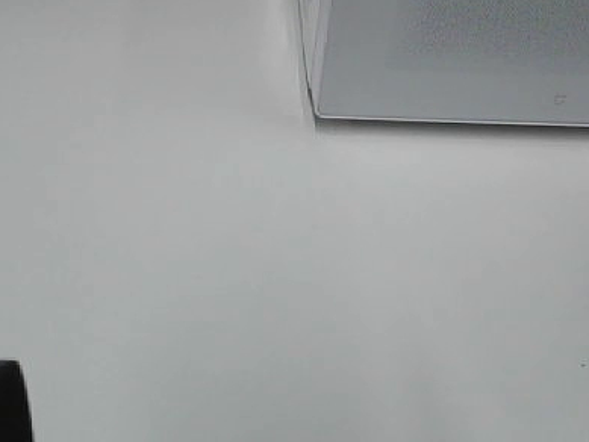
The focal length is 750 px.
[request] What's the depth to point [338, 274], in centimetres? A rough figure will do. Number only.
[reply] 46
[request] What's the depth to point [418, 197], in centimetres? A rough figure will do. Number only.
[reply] 50
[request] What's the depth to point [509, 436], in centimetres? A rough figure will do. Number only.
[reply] 39
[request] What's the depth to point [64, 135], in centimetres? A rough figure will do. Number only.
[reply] 52
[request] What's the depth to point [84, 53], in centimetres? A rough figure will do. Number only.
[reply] 58
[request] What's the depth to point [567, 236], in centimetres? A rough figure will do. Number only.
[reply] 49
